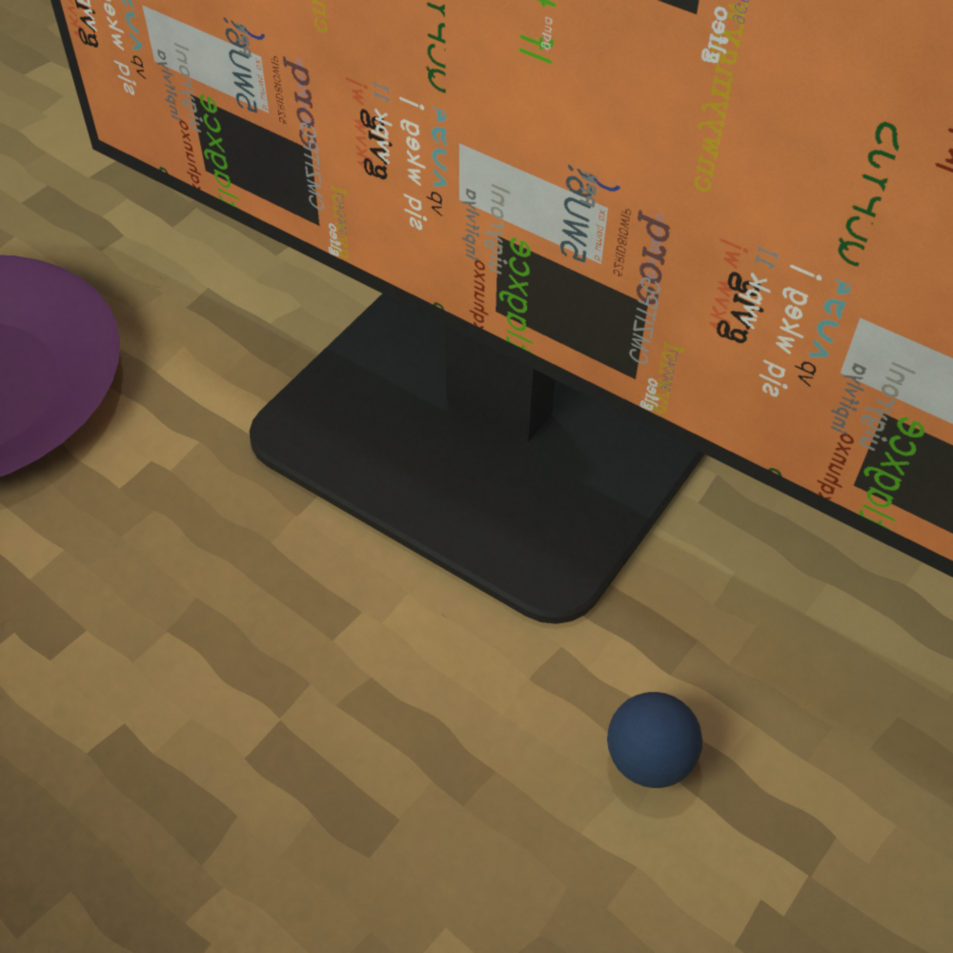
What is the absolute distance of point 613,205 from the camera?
51.4 centimetres

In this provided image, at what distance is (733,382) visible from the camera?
0.544m

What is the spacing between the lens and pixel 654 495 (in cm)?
66.2

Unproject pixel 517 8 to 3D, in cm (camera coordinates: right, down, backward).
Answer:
(1.6, -17.9, -47.4)

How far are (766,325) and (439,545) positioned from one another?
21.4 cm

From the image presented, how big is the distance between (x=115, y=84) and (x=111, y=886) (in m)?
0.410

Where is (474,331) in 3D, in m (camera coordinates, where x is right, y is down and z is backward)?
(-0.001, -0.074, -0.628)

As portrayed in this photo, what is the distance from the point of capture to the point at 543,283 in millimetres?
572

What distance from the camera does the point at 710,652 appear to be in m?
0.615

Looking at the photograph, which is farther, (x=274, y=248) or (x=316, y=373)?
(x=274, y=248)

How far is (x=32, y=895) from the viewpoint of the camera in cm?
53.7

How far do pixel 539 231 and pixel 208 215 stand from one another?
336mm

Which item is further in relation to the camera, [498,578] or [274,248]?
[274,248]

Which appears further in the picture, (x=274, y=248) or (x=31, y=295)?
(x=274, y=248)

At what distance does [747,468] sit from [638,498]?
0.094 meters

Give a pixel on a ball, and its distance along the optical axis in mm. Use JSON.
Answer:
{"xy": [655, 740], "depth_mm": 541}

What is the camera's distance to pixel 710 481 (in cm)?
68.1

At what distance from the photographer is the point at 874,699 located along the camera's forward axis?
1.969ft
